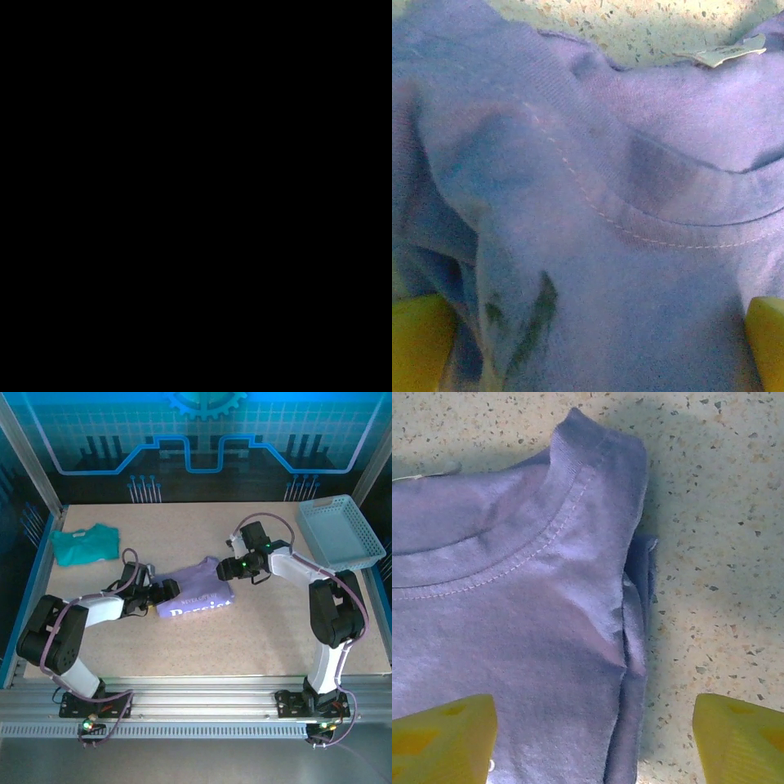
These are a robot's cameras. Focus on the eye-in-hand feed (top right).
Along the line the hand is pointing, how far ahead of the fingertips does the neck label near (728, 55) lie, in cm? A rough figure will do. Something like 6 cm.
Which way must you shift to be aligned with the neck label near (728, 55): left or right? That's right.
